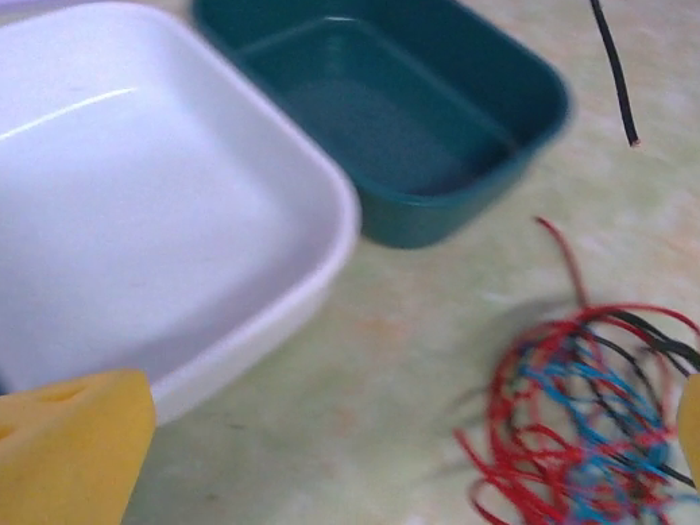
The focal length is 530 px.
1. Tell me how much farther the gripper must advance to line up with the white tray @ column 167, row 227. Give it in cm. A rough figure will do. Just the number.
19
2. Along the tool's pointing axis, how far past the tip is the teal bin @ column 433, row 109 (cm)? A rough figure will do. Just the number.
31
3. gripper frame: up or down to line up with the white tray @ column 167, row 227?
down
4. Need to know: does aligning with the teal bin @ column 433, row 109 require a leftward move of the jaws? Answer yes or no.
No
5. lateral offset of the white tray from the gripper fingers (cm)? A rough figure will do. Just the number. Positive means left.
+14
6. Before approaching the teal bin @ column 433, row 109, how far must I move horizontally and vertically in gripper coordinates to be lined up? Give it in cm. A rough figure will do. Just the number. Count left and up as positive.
-1, -6
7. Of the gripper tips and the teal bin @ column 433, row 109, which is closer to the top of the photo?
The teal bin @ column 433, row 109
